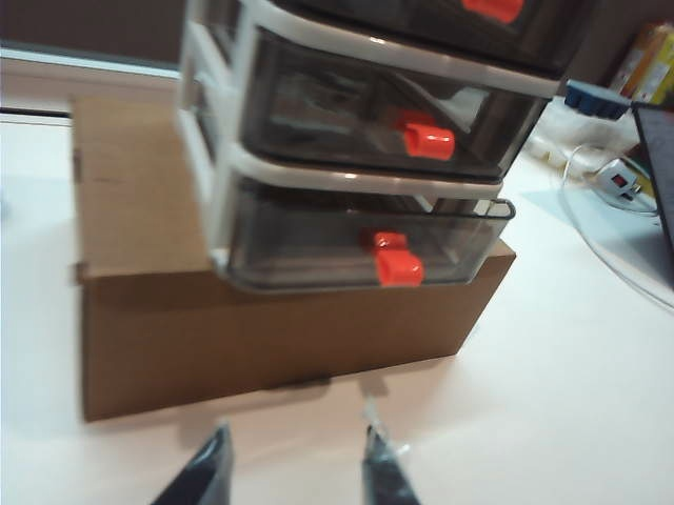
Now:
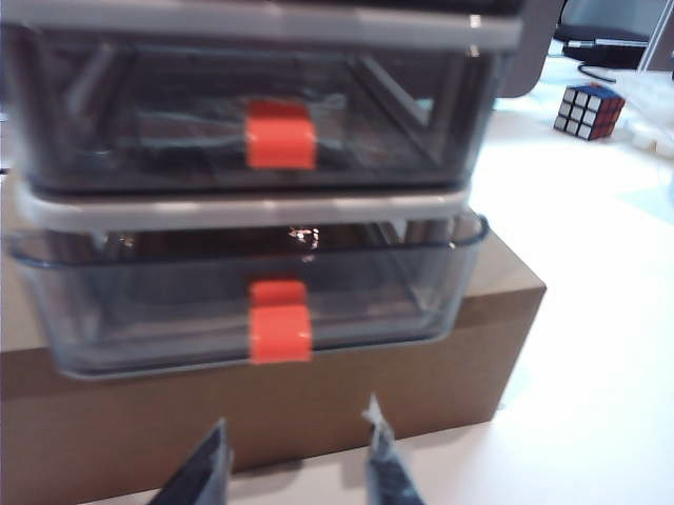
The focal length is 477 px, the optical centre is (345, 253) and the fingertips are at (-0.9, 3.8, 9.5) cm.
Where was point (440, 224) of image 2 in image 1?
[471, 203]
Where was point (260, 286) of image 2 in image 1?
[381, 236]
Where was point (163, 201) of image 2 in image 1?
[337, 170]
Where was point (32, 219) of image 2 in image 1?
[247, 171]
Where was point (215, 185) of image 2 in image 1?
[370, 163]
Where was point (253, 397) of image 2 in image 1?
[318, 324]
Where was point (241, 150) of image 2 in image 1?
[392, 141]
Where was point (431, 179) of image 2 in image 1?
[486, 174]
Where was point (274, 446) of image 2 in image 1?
[314, 366]
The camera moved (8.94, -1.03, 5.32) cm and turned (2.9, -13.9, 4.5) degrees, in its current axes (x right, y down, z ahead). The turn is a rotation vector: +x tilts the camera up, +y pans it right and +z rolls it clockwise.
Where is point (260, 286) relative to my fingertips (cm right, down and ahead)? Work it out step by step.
Match in image 1: (381, 236)
Lens distortion: small
Without the rotation = (381, 236) rotated by (-2.9, 13.9, -4.5) degrees = (501, 252)
Disparity in x = 501 - 260 = 241 px
Pixels from centre = 501 - 345 = 156 px
Depth = (focal length * move right - pixels from centre * move ahead) / disparity = (477 * 8.94 - 156 * 5.32) / 241 = (4264.38 - 829.92) / 241 = 3434.46 / 241 = 14.3 cm
Right of the camera = (x - centre x) * depth / focal length = (260 - 345) * 14.3 / 477 = -2.5 cm
Down from the camera = (y - centre y) * depth / focal length = (286 - 253) * 14.3 / 477 = 1.0 cm
From the fingertips = (right, down, depth) - fingertips = (-2.5, 1.0, 14.3) - (-0.9, 3.8, 9.5) = (-1.6, -2.8, 4.8) cm
Between the fingers? no
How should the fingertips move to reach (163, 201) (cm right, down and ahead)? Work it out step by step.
Match in image 1: (337, 170)
Lens distortion: small
Without the rotation = (337, 170) rotated by (-2.9, 13.9, -4.5) degrees = (448, 189)
Disparity in x = 448 - 163 = 285 px
Pixels from centre = 448 - 345 = 103 px
Depth = (focal length * move right - pixels from centre * move ahead) / disparity = (477 * 8.94 - 103 * 5.32) / 285 = (4264.38 - 547.96) / 285 = 3716.42 / 285 = 13.0 cm
Right of the camera = (x - centre x) * depth / focal length = (163 - 345) * 13.0 / 477 = -5.0 cm
Down from the camera = (y - centre y) * depth / focal length = (201 - 253) * 13.0 / 477 = -1.4 cm
From the fingertips = (right, down, depth) - fingertips = (-5.0, -1.4, 13.0) - (-0.9, 3.8, 9.5) = (-4.1, -5.2, 3.5) cm
Between the fingers? no
